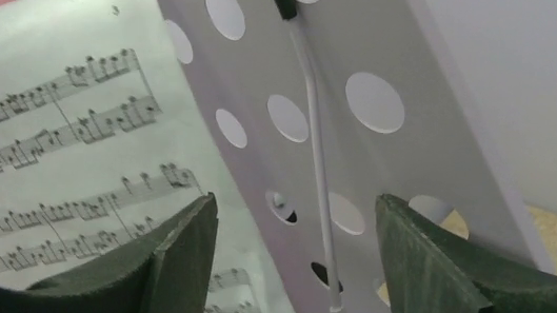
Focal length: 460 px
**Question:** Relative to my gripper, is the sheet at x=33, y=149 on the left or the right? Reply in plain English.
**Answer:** Left.

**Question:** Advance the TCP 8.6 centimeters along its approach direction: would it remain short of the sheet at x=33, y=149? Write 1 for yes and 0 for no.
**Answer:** 0

